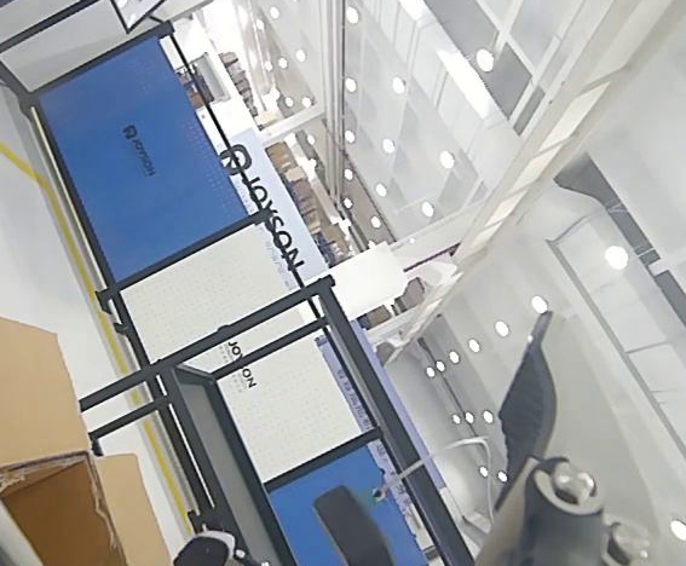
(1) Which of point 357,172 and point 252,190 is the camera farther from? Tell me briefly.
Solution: That's point 357,172.
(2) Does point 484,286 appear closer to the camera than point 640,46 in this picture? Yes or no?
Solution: no
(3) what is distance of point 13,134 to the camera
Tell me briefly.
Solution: Roughly 10.1 ft from the viewpoint.
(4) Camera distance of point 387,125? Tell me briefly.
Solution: I'd say 19.5 ft.
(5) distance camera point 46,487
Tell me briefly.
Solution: Maybe 1.7 ft.
